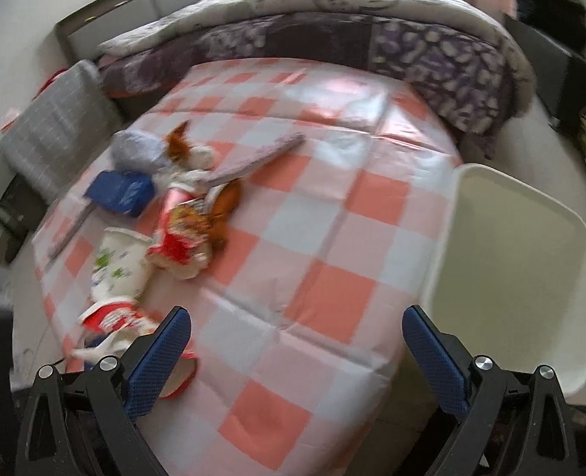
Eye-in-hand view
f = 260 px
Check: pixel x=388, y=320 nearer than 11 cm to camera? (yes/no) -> no
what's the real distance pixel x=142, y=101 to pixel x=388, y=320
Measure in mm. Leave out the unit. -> 1258
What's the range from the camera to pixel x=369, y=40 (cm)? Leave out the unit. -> 39.1
